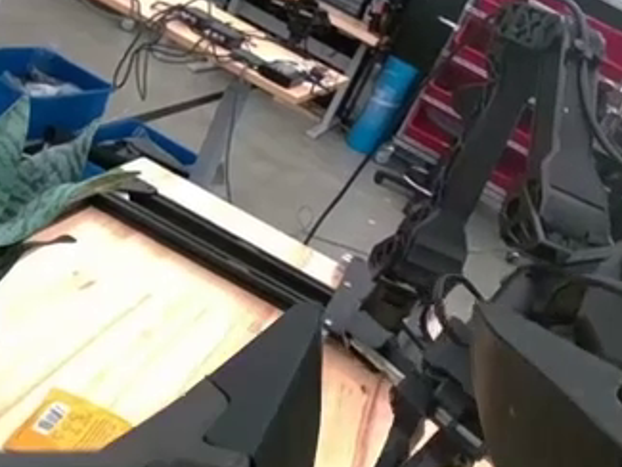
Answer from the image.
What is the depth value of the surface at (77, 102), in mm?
In camera coordinates, the surface at (77, 102) has a depth of 2714 millimetres.
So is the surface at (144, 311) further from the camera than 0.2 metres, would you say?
yes
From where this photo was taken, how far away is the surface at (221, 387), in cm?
Looking through the camera, the surface at (221, 387) is about 7 centimetres away.
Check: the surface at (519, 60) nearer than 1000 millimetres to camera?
yes
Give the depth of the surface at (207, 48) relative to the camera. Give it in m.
The distance from the camera to the surface at (207, 48) is 1.95 metres.
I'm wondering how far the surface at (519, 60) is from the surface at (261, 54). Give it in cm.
In the real scene, the surface at (261, 54) and the surface at (519, 60) are separated by 163 centimetres, point to point.
